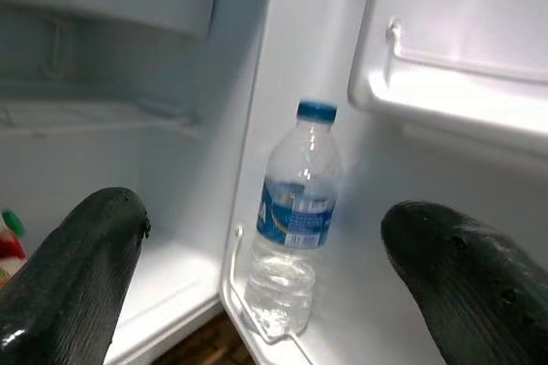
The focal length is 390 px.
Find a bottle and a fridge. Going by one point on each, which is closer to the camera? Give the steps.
Bottle: pixel (303, 170), depth ~ 29.4 cm
Fridge: pixel (170, 106), depth ~ 49.2 cm
Depths: 29.4 < 49.2
Closer: bottle
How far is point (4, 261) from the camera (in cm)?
33.3
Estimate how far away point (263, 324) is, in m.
0.360
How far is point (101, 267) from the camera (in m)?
0.071
